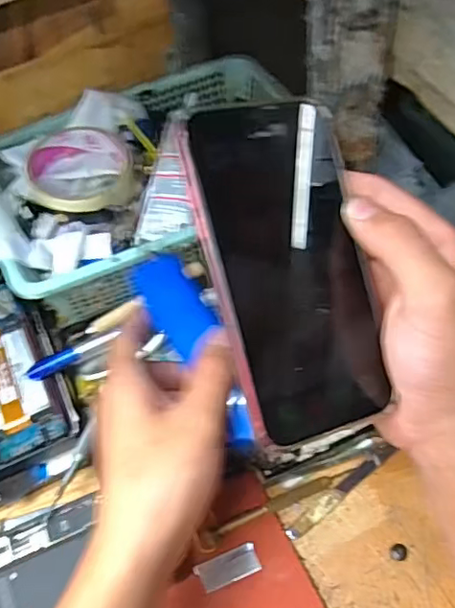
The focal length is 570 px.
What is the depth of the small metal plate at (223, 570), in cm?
36.5
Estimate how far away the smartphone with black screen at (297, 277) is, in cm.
25.6
